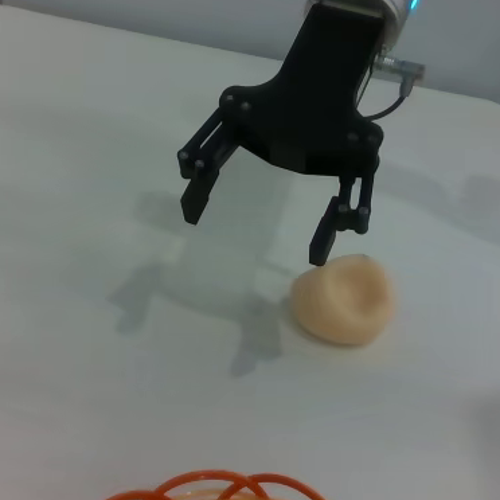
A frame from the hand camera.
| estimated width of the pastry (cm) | 6.6 |
